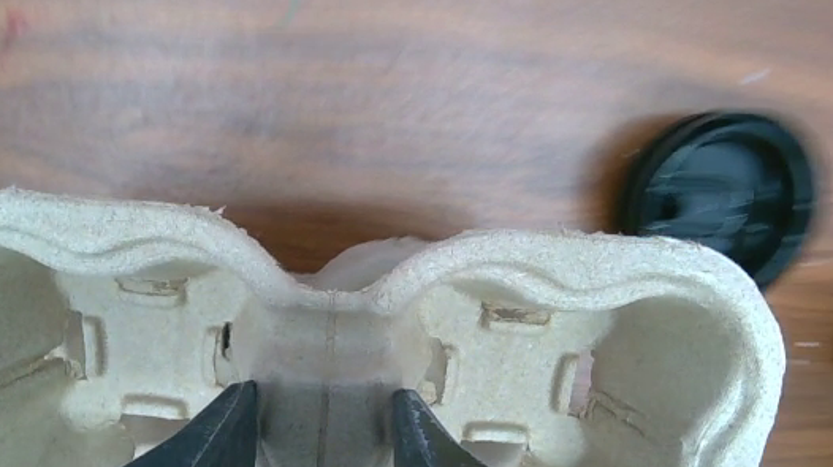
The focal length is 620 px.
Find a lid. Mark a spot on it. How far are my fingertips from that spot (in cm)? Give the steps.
Where the fingertips would meet: at (324, 398), depth ~ 14.8 cm
Lid: at (722, 181), depth ~ 28.4 cm
Forward = object depth - fingertip depth = 28.4 - 14.8 = 13.6 cm
Right of the fingertips ~ 17.7 cm
Down from the fingertips ~ -7.8 cm
Distance = sqrt(forward**2 + right**2 + down**2) = sqrt(13.6**2 + 17.7**2 + (-7.8)**2) = 23.6 cm
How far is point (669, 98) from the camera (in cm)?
29.3
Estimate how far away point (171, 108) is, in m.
0.281
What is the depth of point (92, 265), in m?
0.135
